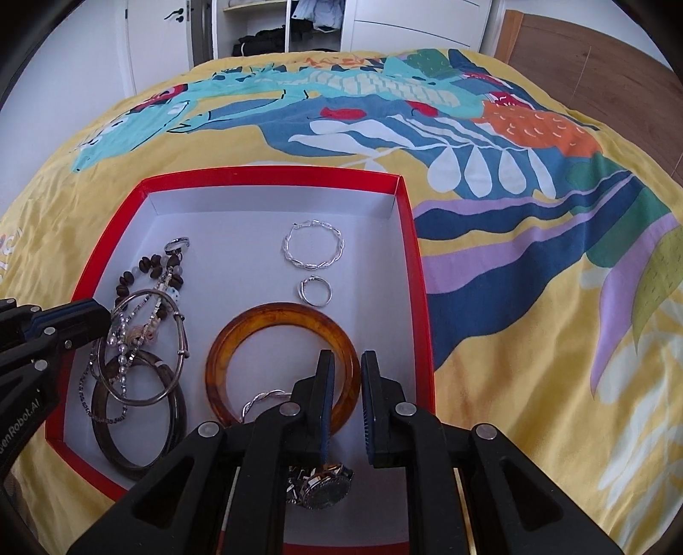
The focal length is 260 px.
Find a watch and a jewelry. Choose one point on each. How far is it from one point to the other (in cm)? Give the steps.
Watch: at (319, 488), depth ≈ 8.8 cm
Jewelry: at (309, 222), depth ≈ 17.9 cm
Offset across the image ≈ 13.2 cm
Depth offset = 17.9 - 8.8 = 9.1 cm
Straight-line distance = √(offset across the image² + depth offset²) = √(13.2² + 9.1²) = 16.0 cm
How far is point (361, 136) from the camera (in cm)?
24.6
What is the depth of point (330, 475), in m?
0.092
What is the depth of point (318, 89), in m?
0.364
